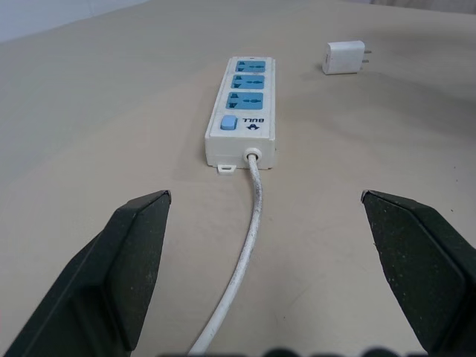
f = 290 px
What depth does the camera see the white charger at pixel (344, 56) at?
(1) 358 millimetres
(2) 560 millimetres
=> (1) 358 millimetres
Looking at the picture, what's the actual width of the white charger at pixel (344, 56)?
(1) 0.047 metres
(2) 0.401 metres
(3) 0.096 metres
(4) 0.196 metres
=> (1) 0.047 metres
